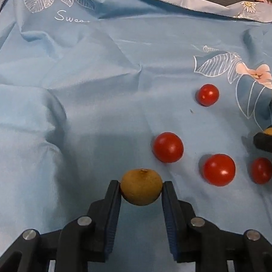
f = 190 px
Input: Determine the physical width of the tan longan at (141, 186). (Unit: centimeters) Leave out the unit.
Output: 2.6
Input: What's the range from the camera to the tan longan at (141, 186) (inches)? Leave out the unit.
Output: 4.2
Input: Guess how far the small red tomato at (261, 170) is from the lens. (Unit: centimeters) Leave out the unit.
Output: 16.5
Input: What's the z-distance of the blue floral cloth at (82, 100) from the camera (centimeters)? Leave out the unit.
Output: 19.2
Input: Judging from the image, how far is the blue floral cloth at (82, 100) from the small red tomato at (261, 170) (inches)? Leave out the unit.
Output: 8.1
